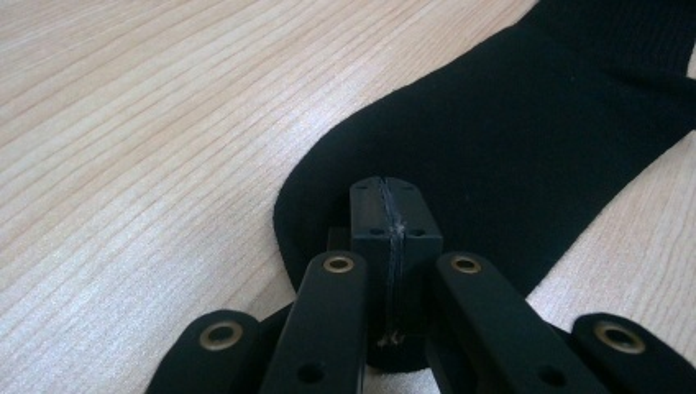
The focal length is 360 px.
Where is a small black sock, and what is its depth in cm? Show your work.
Pixel: (521, 135)
Endpoints: (447, 65), (561, 254)
Size in pixels = sqrt((561 - 447)^2 + (254 - 65)^2) = 221 px
Real size ≈ 8.5 cm
Depth = focal length * real size / size in pixels = 360 * 8.5 / 221 = 13.8 cm
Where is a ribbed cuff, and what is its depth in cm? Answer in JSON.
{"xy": [634, 33], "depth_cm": 16.6}
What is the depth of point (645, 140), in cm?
13.8
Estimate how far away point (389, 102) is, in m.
0.136
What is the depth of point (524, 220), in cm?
11.9
